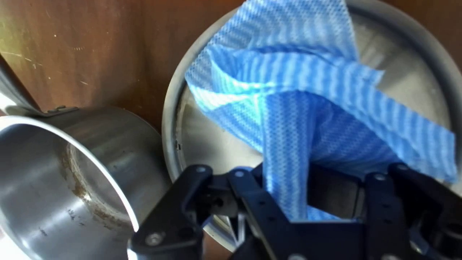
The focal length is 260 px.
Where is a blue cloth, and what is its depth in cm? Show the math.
Location: (281, 83)
Opposite edges: (263, 162), (375, 70)
Size in pixels = √((375 − 263)² + (162 − 70)²) = 145 px
Real size ≈ 6.9 cm
Depth = focal length × real size ÷ size in pixels = 260 × 6.9 ÷ 145 = 12.4 cm
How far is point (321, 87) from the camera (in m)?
0.115
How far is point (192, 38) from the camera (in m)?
0.208
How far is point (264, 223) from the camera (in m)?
0.086
